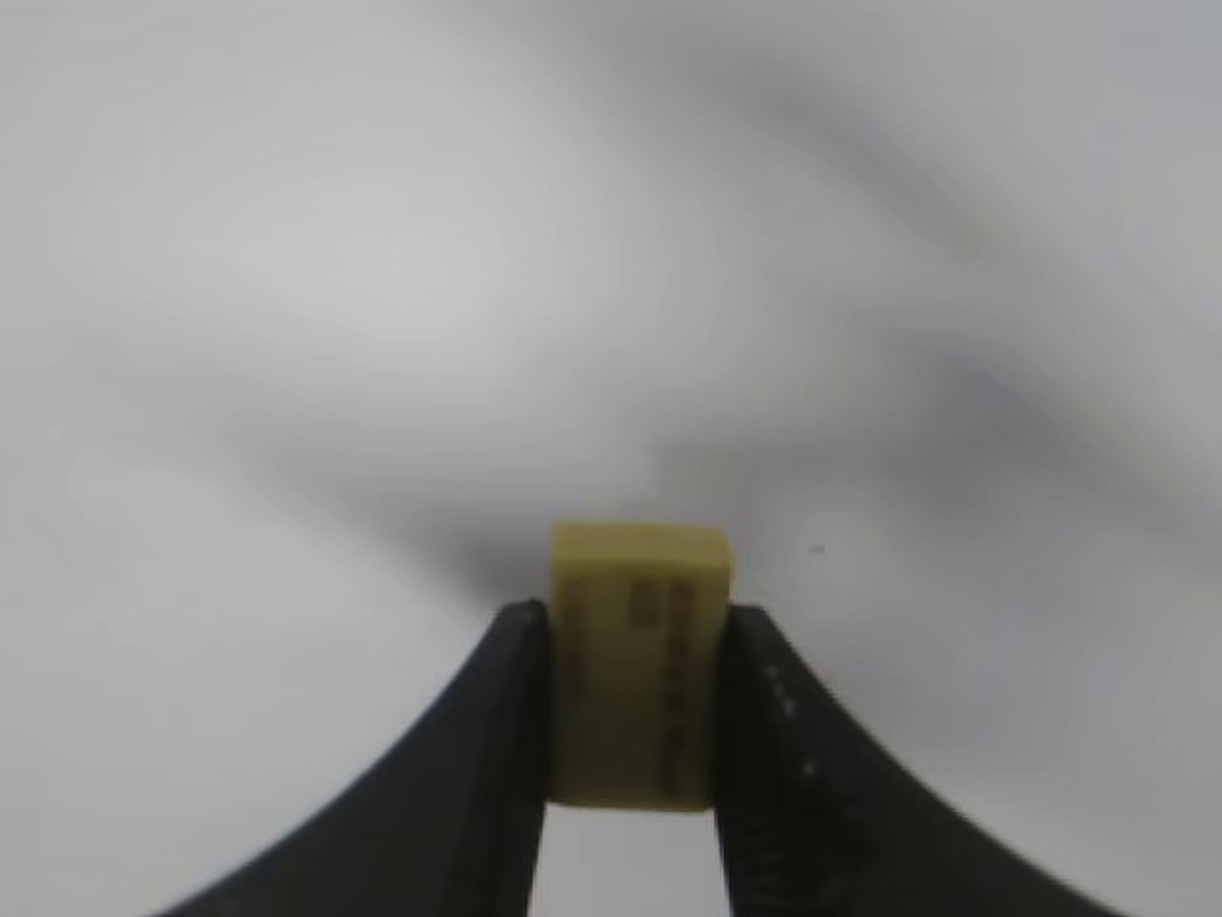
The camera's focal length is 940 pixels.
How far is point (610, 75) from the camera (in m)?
0.13
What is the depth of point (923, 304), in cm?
14.2
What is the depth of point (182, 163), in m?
0.14
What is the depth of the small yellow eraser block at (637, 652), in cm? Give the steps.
Physical span ≈ 3.4 cm
Edge pixels: (630, 806), (643, 524)
Span in the image = √((643 - 630)² + (806 - 524)²) = 282 px
Distance = focal length · physical span / span in the image = 940 · 3.4 / 282 = 11.3 cm
